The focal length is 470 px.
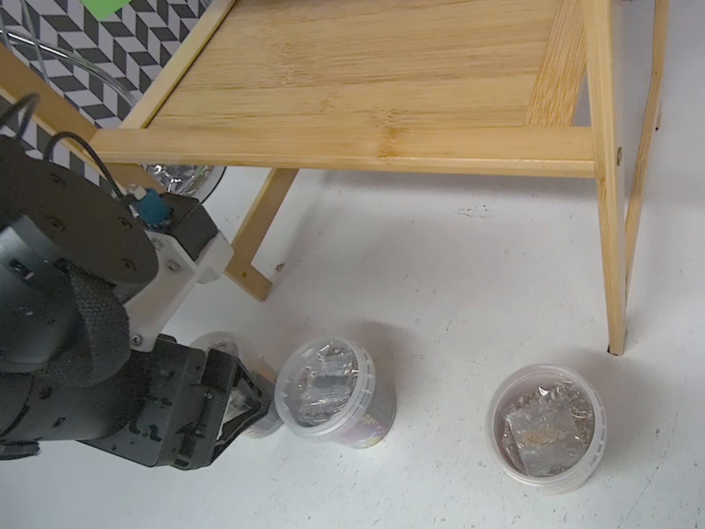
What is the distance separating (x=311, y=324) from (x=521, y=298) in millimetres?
187

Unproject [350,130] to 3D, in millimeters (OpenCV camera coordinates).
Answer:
(2, -62, 256)

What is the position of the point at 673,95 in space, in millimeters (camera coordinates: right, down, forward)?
(292, -147, 394)

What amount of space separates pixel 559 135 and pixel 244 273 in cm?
33.7

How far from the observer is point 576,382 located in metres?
0.241

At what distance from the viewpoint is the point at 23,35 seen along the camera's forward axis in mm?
705

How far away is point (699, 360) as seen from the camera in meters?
0.268

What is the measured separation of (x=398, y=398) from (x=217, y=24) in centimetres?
28.7

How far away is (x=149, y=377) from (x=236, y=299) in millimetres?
193

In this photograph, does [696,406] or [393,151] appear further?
[696,406]

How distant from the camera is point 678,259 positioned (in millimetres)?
312

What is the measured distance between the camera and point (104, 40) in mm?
784

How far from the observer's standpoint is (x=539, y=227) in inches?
15.10

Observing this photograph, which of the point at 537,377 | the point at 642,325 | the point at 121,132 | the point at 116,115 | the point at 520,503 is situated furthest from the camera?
the point at 116,115

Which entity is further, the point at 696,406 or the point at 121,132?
the point at 121,132

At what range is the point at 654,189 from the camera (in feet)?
1.154

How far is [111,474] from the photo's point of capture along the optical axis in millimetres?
443

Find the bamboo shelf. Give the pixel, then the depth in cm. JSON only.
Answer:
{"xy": [381, 51], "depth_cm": 29.0}
